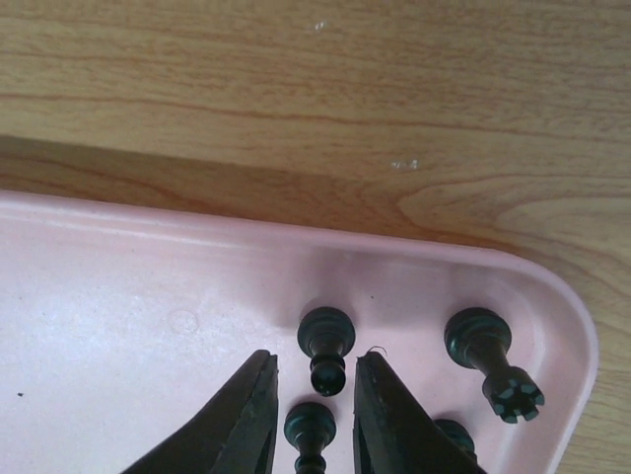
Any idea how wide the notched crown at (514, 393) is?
Something like 1.0 cm.
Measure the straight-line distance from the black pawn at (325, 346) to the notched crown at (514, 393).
That's roughly 4.4 cm.
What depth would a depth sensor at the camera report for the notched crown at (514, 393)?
Around 8.4 cm.
